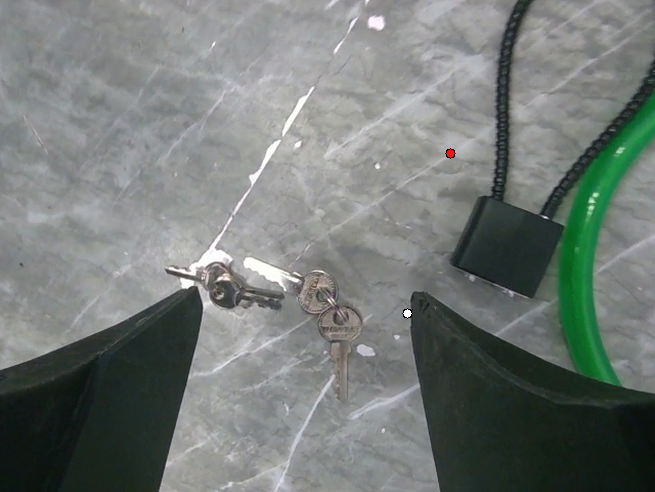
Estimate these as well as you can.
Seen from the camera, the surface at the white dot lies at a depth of 19.8 cm.
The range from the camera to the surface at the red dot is 19.0 cm.
